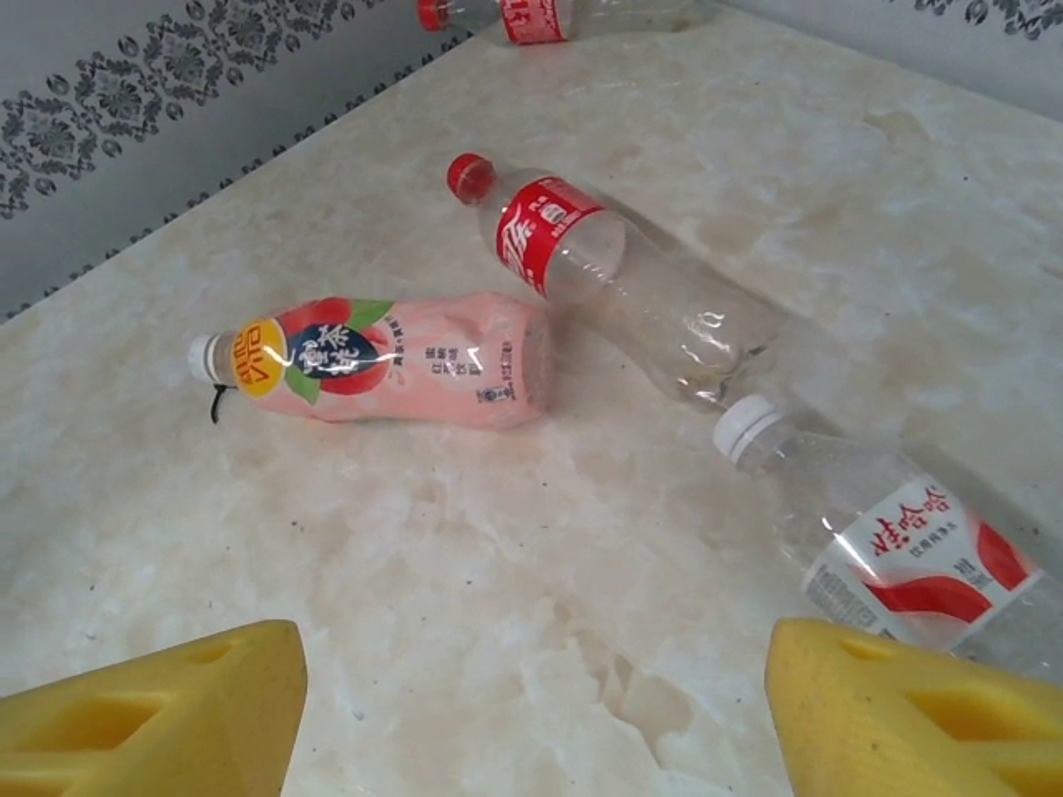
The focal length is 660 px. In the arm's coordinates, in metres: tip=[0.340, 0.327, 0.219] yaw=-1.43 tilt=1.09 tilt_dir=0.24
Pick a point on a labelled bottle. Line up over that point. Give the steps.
Labelled bottle: at (467, 361)
Going straight down, the gripper lands at: (635, 791)
Error right in the picture ≈ -0.058 m
Error up in the picture ≈ 0.176 m
Picture right, in the arm's axes = (cos(yaw), sin(yaw)) = (cos(-1.43), sin(-1.43)) = (0.140, -0.990)
Picture up, in the arm's axes = (-sin(yaw), cos(yaw)) = (0.990, 0.140)
Move = error right × picture right + error up × picture up = -0.058 × (0.140, -0.990) + 0.176 × (0.990, 0.140) = (0.166, 0.082) m
Goal = tip + move = (0.340, 0.327) + (0.166, 0.082) = (0.506, 0.409) m
Length of the move = √(0.166² + 0.082²) = 0.185 m
Lined up before moving (within 0.02 m)? 0.185 ≥ 0.02, so no
